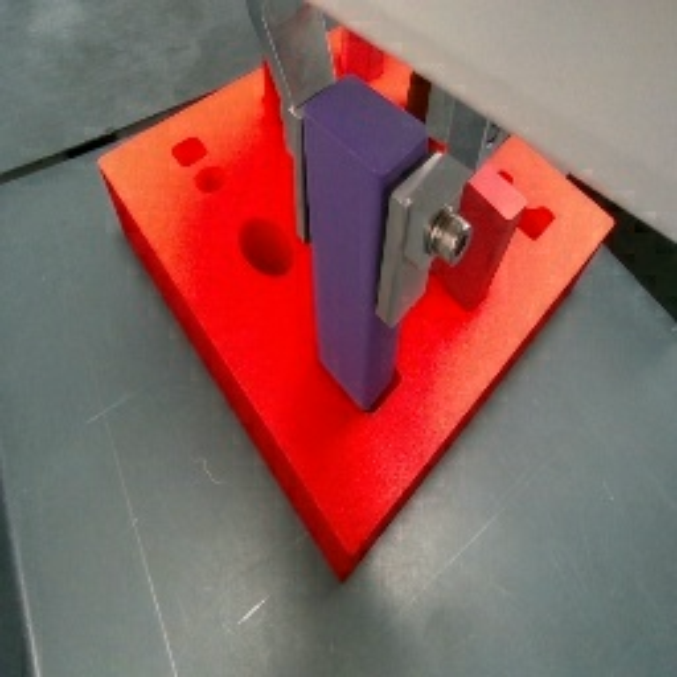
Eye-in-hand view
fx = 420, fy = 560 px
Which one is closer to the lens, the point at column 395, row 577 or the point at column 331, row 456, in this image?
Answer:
point at column 331, row 456
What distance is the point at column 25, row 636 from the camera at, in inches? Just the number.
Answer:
7.4
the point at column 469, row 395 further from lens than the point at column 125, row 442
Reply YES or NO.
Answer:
NO
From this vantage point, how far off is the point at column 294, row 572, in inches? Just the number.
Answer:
8.2
